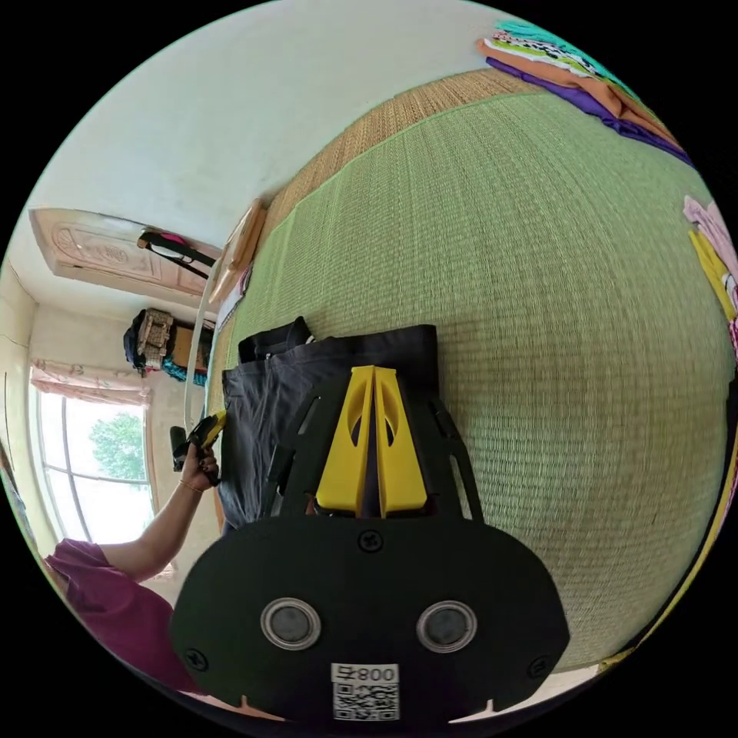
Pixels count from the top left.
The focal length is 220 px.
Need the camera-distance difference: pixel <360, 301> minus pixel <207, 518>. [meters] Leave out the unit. -1.770
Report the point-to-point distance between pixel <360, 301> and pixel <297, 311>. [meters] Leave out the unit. 0.144
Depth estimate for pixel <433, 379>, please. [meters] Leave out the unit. 0.151
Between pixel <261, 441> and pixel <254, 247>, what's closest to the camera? pixel <261, 441>
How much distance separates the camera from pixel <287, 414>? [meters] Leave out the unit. 0.286
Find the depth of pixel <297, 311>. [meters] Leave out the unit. 0.326
